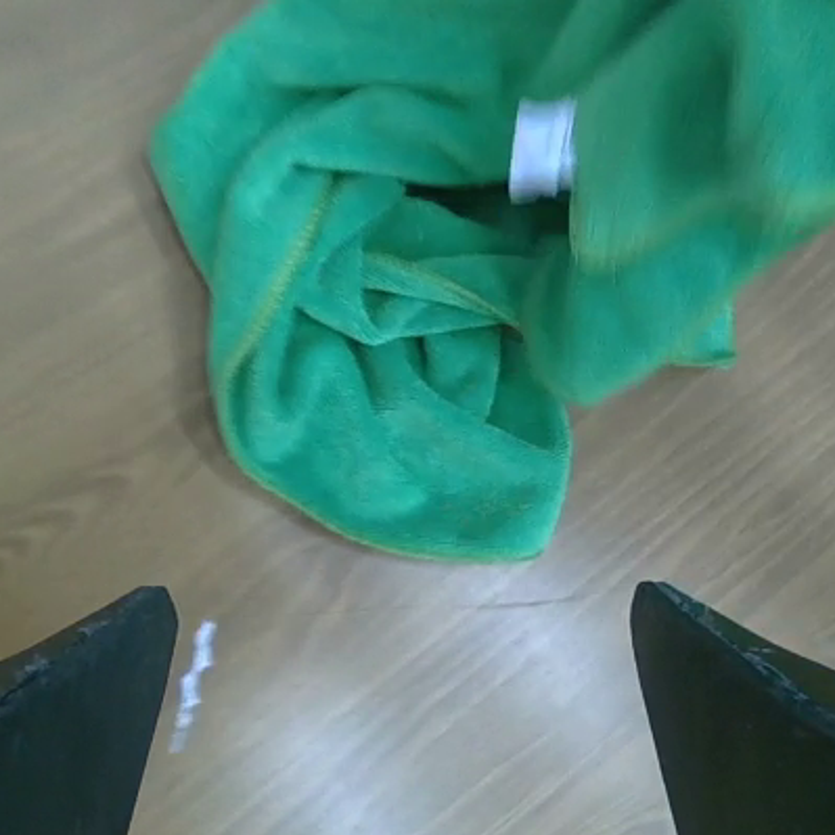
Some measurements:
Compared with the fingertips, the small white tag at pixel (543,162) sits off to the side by 4.5 centimeters right.
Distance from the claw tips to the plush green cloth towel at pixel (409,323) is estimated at 17.0 centimeters.
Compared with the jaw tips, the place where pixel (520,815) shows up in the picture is lower.
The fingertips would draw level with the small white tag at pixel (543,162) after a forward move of 15.5 centimeters.
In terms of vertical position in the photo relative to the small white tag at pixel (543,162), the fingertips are further down.
